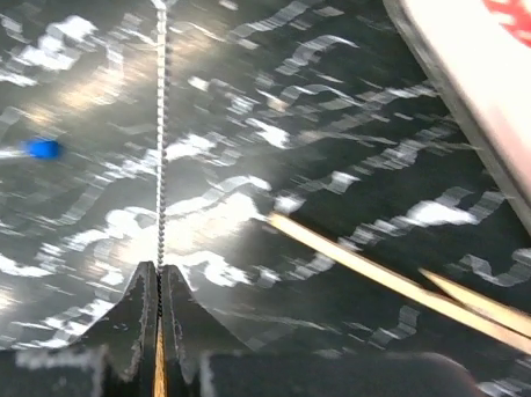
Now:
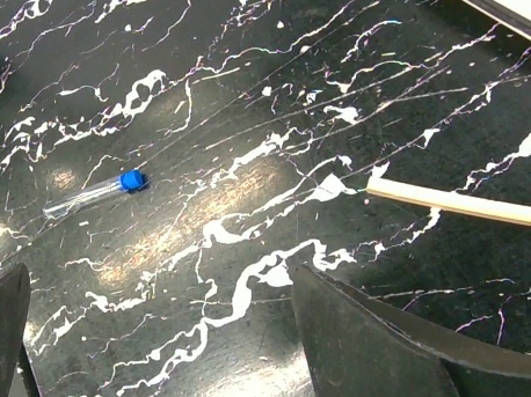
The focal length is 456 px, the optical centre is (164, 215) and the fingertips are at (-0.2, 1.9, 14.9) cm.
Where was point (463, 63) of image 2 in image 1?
[399, 113]
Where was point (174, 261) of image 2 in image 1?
[76, 240]
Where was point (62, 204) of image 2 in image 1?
out of view
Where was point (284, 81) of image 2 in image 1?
[220, 78]
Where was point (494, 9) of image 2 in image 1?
[434, 65]
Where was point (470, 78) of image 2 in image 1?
[402, 132]
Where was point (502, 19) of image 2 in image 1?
[439, 79]
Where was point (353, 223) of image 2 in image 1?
[253, 247]
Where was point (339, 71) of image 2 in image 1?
[280, 84]
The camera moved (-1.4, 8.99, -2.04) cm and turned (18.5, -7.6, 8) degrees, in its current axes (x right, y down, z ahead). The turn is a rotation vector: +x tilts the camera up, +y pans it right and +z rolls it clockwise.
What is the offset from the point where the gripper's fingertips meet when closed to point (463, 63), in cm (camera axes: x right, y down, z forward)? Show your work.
In image 1: (399, 113)
Lens distortion: small
With the camera's turn undone = (399, 113) rotated by (-18.5, 7.6, -8) degrees = (465, 222)
Shift in y = 222 - 63 = 159 px
Pixels from centre = 222 - 215 = 7 px
Depth = (focal length × move down - pixels from centre × move ahead) / shift = (456 × 8.99 - 7 × (-2.04)) / 159 = (4099.44 - (-14.28)) / 159 = 4113.72 / 159 = 25.9 cm
Right of the camera ≈ 17.3 cm
Down from the camera ≈ -8.8 cm
Offset = (right, down, depth) - fingertips = (17.3, -8.8, 25.9) - (-0.2, 1.9, 14.9) = (17.5, -10.7, 11.0) cm
If I closed now, would that point be between the fingertips? no
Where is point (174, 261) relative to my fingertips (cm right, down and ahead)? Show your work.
In image 1: (76, 240)
Lens distortion: small
With the camera's turn undone = (76, 240) rotated by (-18.5, 7.6, -8) degrees = (149, 403)
Shift in y = 403 - 261 = 142 px
Pixels from centre = 403 - 215 = 188 px
Depth = (focal length × move down - pixels from centre × move ahead) / shift = (456 × 8.99 - 188 × (-2.04)) / 142 = (4099.44 - (-383.52)) / 142 = 4482.96 / 142 = 31.6 cm
Right of the camera = (x - centre x) × depth / focal length = (174 - 164) × 31.6 / 456 = 0.7 cm
Down from the camera = (y - centre y) × depth / focal length = (261 - 215) × 31.6 / 456 = 3.2 cm
Offset = (right, down, depth) - fingertips = (0.7, 3.2, 31.6) - (-0.2, 1.9, 14.9) = (0.9, 1.3, 16.7) cm
If I closed now, would that point be between the fingertips? no
